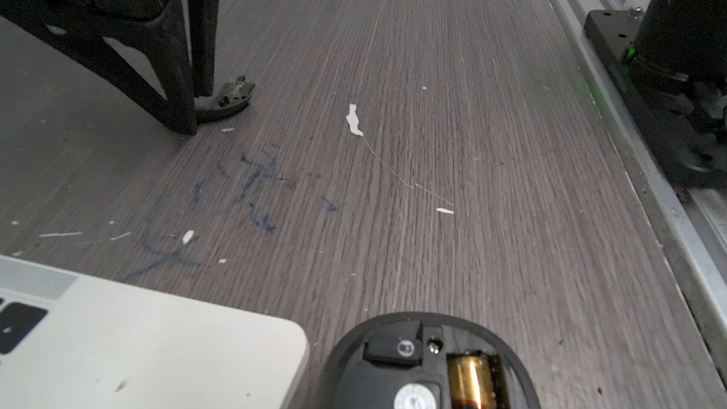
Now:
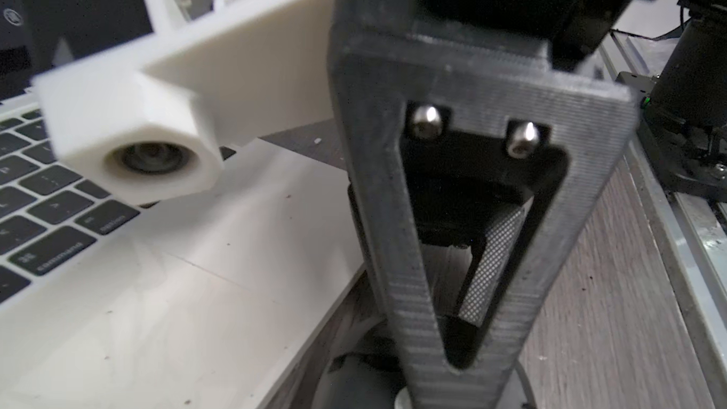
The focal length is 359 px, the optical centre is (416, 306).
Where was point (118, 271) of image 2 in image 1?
out of view
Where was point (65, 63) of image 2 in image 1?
out of view
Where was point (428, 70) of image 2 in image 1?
out of view
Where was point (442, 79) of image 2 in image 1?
out of view
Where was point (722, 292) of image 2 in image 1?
out of view
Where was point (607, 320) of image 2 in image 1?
out of view
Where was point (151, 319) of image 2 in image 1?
out of view
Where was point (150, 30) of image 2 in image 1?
out of view
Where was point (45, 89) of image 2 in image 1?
out of view
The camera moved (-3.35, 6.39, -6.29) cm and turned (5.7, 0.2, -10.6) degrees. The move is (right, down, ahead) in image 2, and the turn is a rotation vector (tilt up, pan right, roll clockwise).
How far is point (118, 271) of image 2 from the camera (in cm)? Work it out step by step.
In image 1: out of view, so can't triangulate
Estimated depth ≈ 13.4 cm
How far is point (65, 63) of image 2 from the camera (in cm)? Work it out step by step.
In image 1: out of view, so can't triangulate
Estimated depth ≈ 7.9 cm
